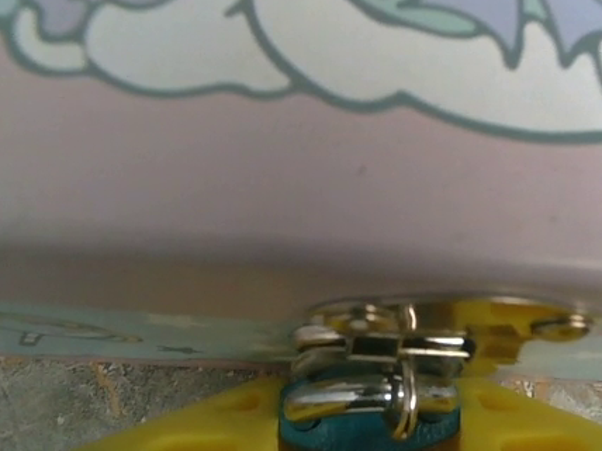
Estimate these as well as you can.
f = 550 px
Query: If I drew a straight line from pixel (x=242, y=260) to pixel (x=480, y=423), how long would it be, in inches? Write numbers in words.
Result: Two inches.
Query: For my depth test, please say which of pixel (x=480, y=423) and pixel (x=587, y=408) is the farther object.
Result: Pixel (x=587, y=408).
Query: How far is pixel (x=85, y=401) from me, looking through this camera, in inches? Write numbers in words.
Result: Four inches.
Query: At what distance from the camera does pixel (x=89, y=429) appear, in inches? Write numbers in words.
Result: Four inches.
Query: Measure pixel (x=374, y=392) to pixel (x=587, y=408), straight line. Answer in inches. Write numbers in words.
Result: Two inches.
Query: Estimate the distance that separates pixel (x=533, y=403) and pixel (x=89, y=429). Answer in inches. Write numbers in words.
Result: Three inches.
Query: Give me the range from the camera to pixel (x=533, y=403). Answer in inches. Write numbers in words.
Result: Three inches.
